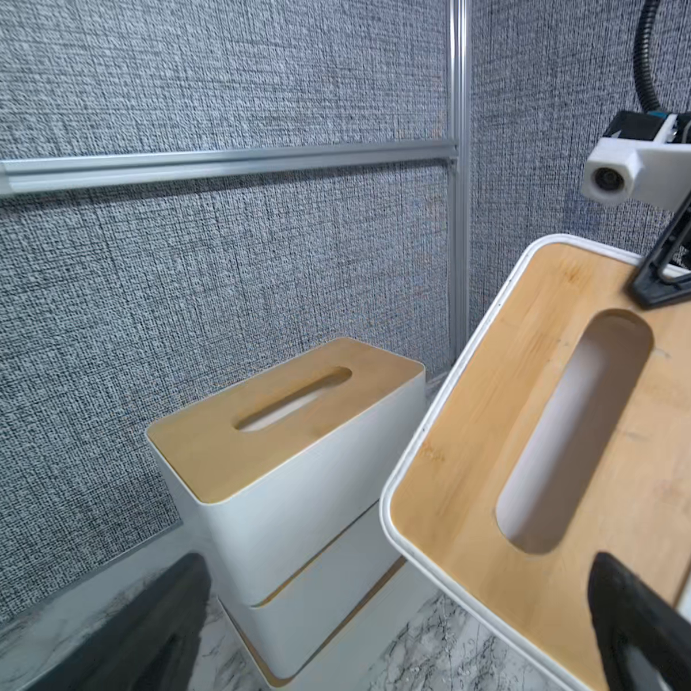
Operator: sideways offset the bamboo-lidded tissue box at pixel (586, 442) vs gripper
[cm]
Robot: Right 9.9 cm.
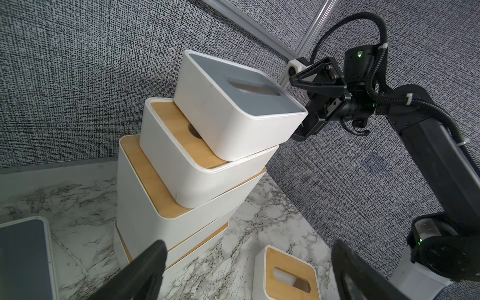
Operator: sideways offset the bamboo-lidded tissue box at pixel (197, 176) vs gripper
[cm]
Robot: Left 4.6 cm.
